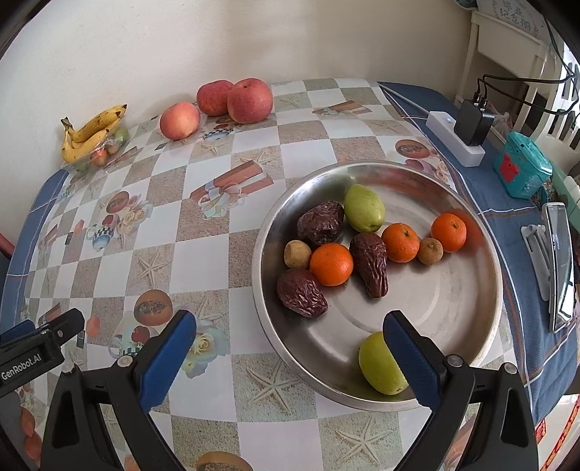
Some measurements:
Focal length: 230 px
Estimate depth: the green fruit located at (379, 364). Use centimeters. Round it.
It's roughly 13 centimeters from the lens.

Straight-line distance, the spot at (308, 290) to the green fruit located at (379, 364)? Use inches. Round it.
About 3 inches, straight-line.

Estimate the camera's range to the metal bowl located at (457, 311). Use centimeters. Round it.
Roughly 17 centimeters.

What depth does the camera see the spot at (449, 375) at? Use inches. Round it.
Somewhere near 2 inches.

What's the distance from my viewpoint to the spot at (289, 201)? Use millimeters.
Depth: 215 millimeters.

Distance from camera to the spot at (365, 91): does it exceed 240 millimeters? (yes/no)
Yes

